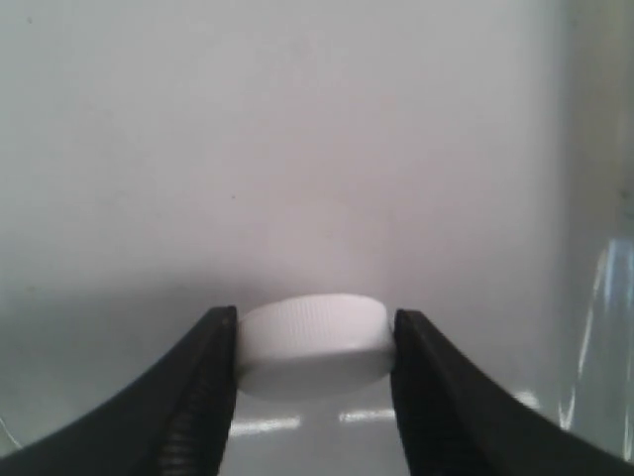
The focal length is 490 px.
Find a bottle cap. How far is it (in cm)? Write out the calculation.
Pixel: (315, 345)
Opposite edges: (306, 295), (320, 398)
Span in the image = √((320 − 306)² + (398 − 295)²) = 104 px
Physical span ≈ 2.1 cm
Depth = focal length × physical span / span in the image = 490 × 2.1 / 104 = 9.9 cm
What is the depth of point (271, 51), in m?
0.105
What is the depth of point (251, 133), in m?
0.114
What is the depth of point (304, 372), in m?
0.086
